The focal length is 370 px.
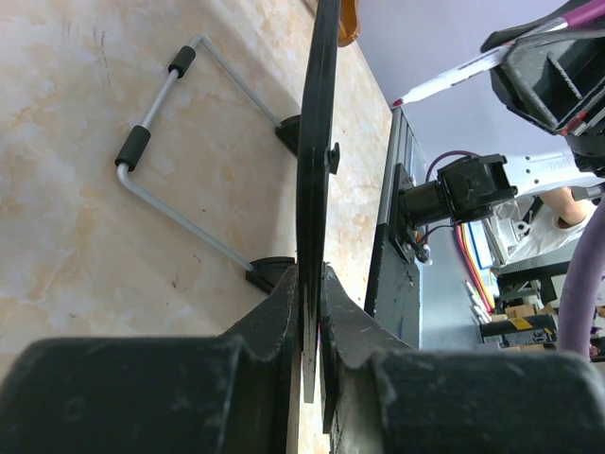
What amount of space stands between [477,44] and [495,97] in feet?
0.406

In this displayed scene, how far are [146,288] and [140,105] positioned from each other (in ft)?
0.357

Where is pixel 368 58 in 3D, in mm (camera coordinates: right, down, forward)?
(121, -337, 730)

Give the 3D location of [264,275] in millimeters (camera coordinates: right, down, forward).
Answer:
(-30, 33, 254)

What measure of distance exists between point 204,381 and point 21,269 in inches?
5.90

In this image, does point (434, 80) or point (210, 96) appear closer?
point (434, 80)

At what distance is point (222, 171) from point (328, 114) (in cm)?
20.3

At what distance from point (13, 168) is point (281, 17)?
356 mm

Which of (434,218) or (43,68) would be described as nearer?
(43,68)

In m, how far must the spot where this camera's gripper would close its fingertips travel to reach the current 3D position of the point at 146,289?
0.092

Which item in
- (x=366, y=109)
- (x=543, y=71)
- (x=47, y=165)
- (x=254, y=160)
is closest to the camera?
(x=47, y=165)

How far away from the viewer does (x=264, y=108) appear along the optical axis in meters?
0.328

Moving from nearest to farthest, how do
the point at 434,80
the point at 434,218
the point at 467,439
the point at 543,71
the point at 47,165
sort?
the point at 467,439 → the point at 47,165 → the point at 434,80 → the point at 543,71 → the point at 434,218

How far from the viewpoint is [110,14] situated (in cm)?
21.6

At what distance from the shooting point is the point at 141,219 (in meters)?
0.196

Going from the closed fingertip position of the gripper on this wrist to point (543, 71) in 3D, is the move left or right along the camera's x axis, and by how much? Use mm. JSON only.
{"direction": "right", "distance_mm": 153}

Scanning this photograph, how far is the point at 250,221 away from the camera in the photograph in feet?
0.896

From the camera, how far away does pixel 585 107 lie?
0.253 meters

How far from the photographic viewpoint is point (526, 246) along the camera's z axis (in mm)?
1365

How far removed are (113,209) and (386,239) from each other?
14.33 inches

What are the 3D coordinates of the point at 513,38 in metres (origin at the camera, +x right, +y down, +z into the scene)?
(0.132, -0.121, 0.233)

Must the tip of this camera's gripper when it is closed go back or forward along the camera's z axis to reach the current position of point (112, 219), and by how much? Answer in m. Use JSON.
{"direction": "forward", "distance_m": 0.033}

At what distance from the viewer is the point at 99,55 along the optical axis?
0.664ft

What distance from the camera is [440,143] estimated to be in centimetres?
84.2

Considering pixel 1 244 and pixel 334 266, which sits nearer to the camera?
pixel 1 244

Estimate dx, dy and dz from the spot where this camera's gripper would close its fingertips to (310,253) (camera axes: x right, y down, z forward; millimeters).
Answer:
(0, -14, -70)

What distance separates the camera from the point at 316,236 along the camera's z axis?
0.247ft
